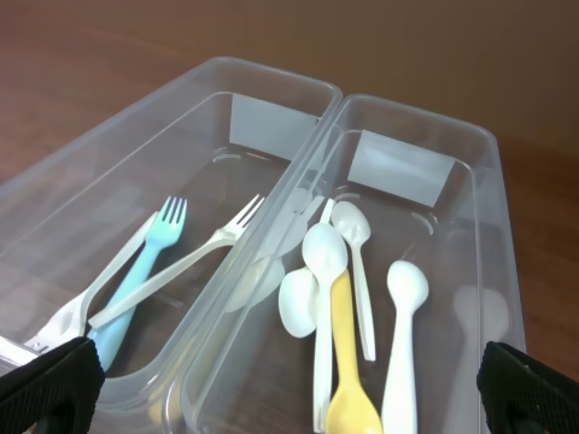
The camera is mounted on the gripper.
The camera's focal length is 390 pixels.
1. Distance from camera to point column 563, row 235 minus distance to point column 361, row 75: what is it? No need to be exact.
around -17 centimeters
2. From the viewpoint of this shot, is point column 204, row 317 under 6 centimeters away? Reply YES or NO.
NO
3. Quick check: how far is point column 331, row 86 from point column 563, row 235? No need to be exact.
around 29 centimeters
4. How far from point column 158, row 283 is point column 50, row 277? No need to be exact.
around 8 centimeters
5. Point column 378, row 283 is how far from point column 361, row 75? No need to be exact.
around 37 centimeters
